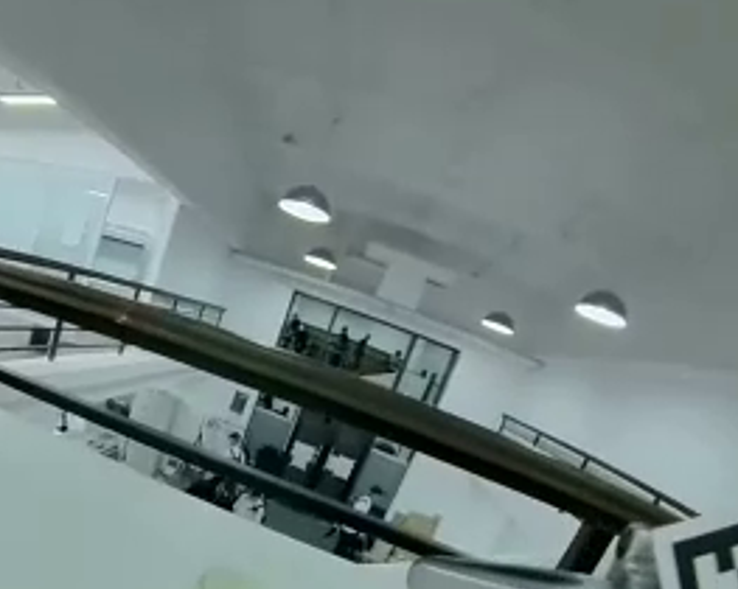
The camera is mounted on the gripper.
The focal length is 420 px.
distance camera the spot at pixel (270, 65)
3.92 metres
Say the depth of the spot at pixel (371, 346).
6.91 metres
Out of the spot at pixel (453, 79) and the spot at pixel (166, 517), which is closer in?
The spot at pixel (166, 517)
